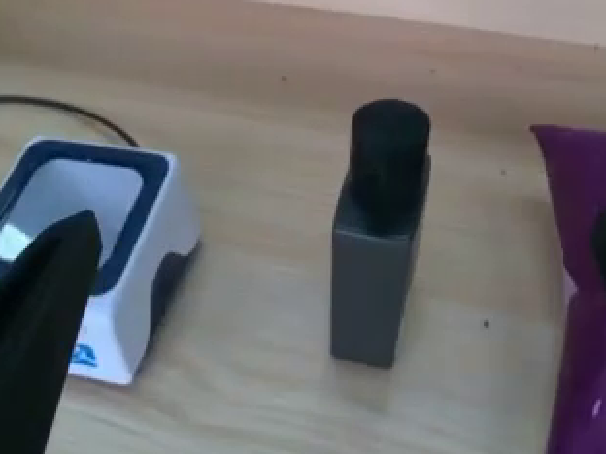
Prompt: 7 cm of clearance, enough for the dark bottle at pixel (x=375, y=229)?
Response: Yes.

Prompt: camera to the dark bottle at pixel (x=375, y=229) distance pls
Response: Approximately 25.6 cm.

